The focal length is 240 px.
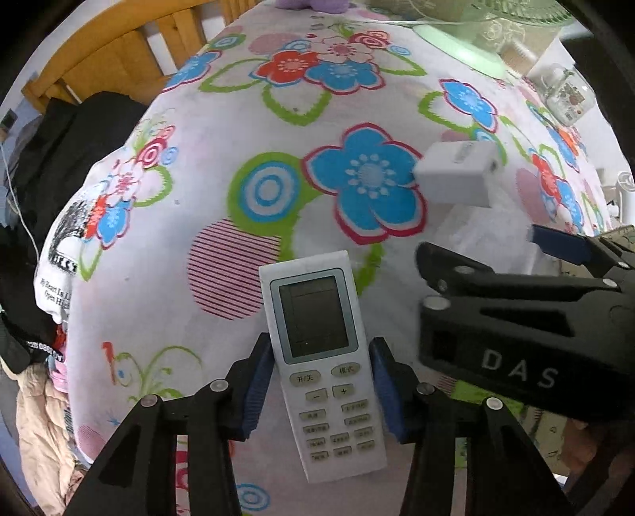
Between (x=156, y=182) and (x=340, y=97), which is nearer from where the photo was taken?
(x=156, y=182)

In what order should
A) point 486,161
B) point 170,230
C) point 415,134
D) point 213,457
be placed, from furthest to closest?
point 415,134 > point 170,230 > point 486,161 > point 213,457

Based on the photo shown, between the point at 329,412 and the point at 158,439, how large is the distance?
0.077 metres

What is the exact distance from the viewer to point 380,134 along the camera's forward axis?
0.153m

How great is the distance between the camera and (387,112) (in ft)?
0.520

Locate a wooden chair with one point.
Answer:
[118,59]

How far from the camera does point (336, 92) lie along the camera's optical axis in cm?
15.9

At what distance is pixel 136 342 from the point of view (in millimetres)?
120

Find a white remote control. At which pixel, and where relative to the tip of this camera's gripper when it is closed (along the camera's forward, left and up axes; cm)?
[324,357], offset (-2.3, -0.2, -0.2)

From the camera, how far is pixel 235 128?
5.81 inches

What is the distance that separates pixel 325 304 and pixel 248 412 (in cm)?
5.9

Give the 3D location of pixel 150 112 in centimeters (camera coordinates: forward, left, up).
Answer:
(14.9, 16.1, 15.7)

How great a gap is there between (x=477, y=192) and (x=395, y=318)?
8.4 centimetres

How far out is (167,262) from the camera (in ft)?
0.424

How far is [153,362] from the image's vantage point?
0.389 ft

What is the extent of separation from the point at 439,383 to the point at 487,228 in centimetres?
10.6

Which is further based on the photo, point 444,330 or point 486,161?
point 486,161

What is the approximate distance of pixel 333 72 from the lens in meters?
0.165

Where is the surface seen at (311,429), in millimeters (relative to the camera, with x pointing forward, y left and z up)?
(101, 4, -73)
